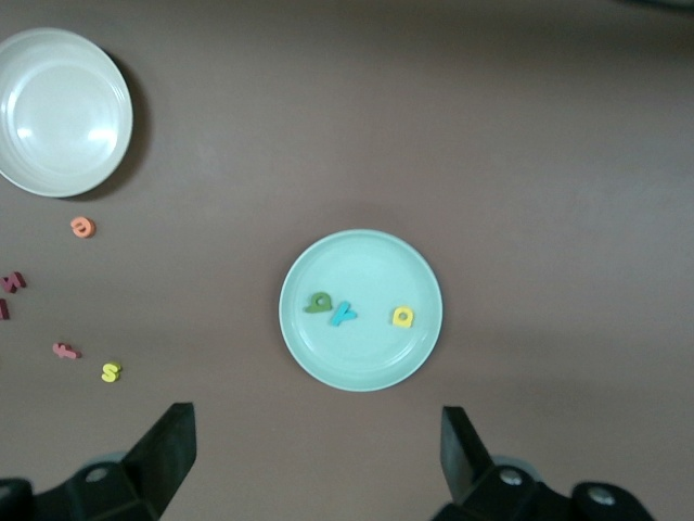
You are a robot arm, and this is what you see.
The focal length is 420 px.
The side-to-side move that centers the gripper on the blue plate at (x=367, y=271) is 3.6cm right.
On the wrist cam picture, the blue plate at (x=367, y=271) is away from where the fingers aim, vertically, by 0.5cm up.
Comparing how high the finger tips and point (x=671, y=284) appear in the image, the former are lower.
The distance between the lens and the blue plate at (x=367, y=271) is 52.7cm.
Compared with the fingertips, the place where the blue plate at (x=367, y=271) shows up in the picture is higher.
